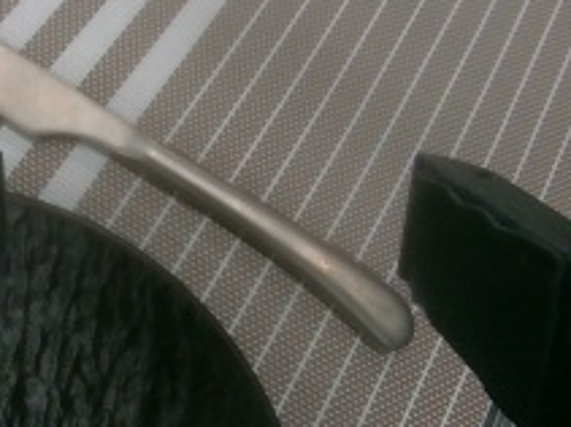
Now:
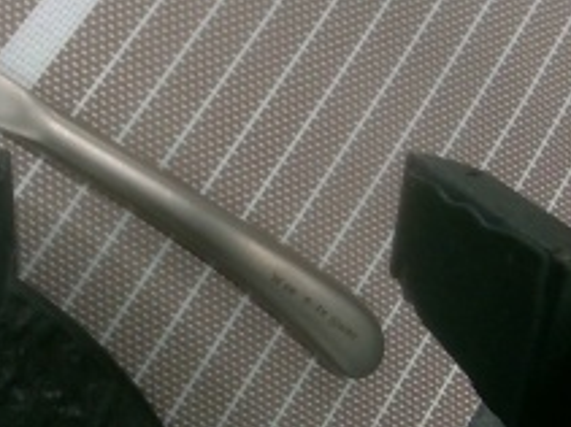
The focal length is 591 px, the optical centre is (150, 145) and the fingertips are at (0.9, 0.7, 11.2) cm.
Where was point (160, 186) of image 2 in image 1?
[230, 196]
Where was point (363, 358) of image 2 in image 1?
[399, 332]
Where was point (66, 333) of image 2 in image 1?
[175, 289]
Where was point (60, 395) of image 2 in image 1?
[173, 343]
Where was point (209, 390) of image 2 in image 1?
[277, 362]
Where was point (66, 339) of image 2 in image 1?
[175, 293]
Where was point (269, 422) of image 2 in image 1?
[327, 391]
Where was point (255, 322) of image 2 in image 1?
[309, 306]
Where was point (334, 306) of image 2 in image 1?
[371, 291]
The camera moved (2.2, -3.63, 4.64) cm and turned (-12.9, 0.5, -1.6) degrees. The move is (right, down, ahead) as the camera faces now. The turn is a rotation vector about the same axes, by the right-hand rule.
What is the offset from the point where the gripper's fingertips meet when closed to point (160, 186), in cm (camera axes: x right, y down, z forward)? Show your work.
In image 1: (230, 196)
Lens distortion: small
Corrected for the turn = (230, 196) rotated by (12.9, -0.5, 1.6) degrees = (226, 64)
Shift in y = 64 - 186 = -122 px
Pixels from centre = 64 - 145 = -81 px
Depth = (focal length * move down - pixels from centre * move ahead) / shift = (591 * (-3.63) - (-81) * 4.64) / (-122) = (-2145.33 - (-375.84)) / (-122) = -1769.49 / (-122) = 14.5 cm
Right of the camera = (x - centre x) * depth / focal length = (160 - 150) * 14.5 / 591 = 0.2 cm
Down from the camera = (y - centre y) * depth / focal length = (186 - 145) * 14.5 / 591 = 1.0 cm
From the fingertips = (right, down, depth) - fingertips = (0.2, 1.0, 14.5) - (0.9, 0.7, 11.2) = (-0.7, 0.3, 3.3) cm
Is that point where the fingertips would close? no
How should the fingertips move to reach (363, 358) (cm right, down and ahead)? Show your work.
In image 1: (399, 332)
Lens distortion: small
Corrected for the turn = (399, 332) rotated by (12.9, -0.5, 1.6) degrees = (379, 199)
Shift in y = 199 - 358 = -159 px
Pixels from centre = 199 - 145 = 54 px
Depth = (focal length * move down - pixels from centre * move ahead) / shift = (591 * (-3.63) - 54 * 4.64) / (-159) = (-2145.33 - 250.56) / (-159) = -2395.89 / (-159) = 15.1 cm
Right of the camera = (x - centre x) * depth / focal length = (363 - 150) * 15.1 / 591 = 5.4 cm
Down from the camera = (y - centre y) * depth / focal length = (358 - 145) * 15.1 / 591 = 5.4 cm
From the fingertips = (right, down, depth) - fingertips = (5.4, 5.4, 15.1) - (0.9, 0.7, 11.2) = (4.5, 4.7, 3.9) cm
Is that point where the fingertips would close? no
